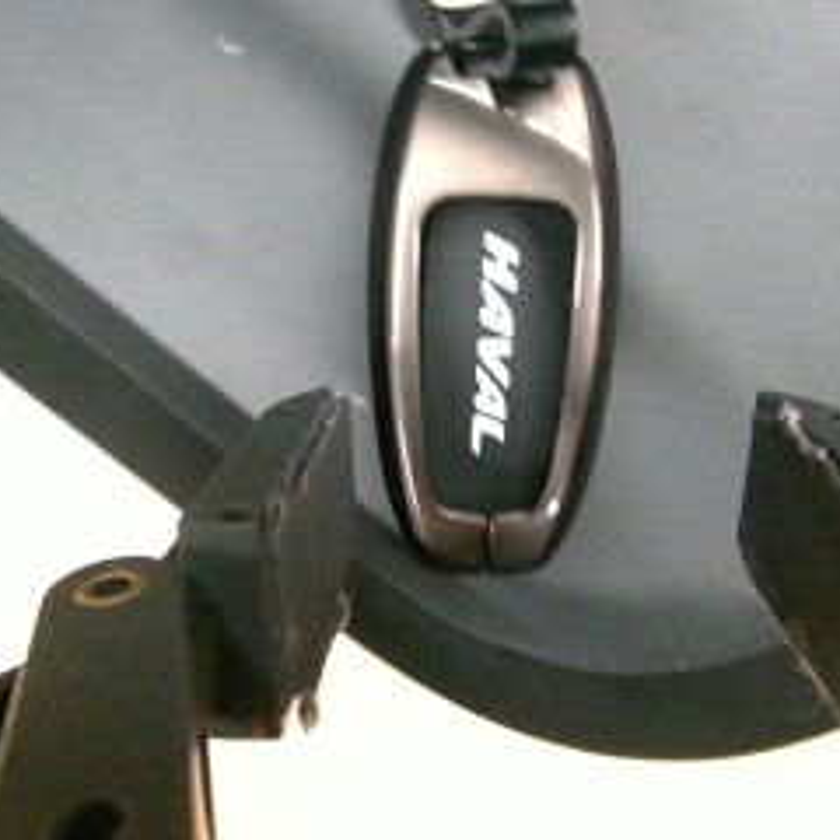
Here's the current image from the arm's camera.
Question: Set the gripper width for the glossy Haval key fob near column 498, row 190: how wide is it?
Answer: 3.9cm

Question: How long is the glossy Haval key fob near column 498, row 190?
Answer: 8.0cm

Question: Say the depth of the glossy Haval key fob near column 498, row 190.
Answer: 12.1cm

